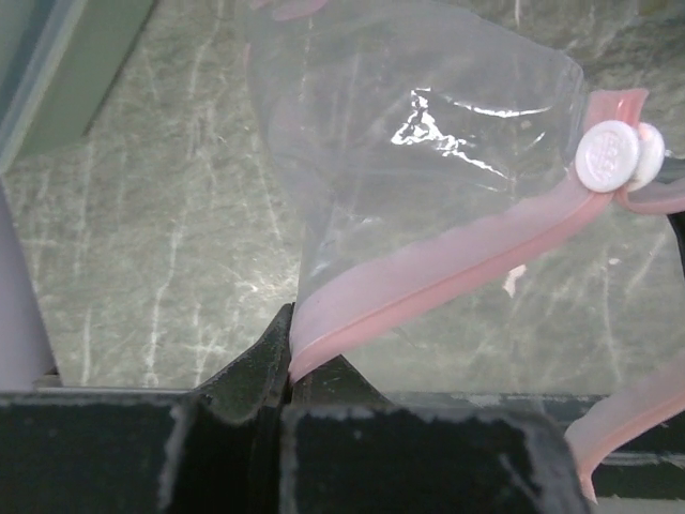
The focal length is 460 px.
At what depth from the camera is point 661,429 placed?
0.45 meters

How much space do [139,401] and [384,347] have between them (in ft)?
1.45

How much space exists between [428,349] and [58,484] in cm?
44.7

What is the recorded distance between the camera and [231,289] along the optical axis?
0.47 m

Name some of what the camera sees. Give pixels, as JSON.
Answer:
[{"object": "smooth pink zipper", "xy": [446, 269]}, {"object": "bag", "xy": [425, 139]}]

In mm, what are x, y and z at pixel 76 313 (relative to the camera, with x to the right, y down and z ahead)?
(-298, 63, 500)

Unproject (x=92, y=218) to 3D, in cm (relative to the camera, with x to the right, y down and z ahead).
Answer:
(-25.7, -3.9, 46.2)

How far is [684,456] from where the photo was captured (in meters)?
0.45

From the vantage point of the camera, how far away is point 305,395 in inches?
3.16

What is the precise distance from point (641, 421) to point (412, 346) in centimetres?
29.0

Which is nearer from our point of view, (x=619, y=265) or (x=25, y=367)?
(x=619, y=265)

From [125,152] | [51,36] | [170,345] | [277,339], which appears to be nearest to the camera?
[277,339]

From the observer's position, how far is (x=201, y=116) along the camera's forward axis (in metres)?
0.42

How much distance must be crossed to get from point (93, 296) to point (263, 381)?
0.48m

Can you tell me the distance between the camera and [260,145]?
1.369 ft

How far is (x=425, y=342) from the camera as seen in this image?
45.6 cm

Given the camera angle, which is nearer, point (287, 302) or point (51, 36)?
point (51, 36)

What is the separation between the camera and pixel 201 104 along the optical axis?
41.3 cm
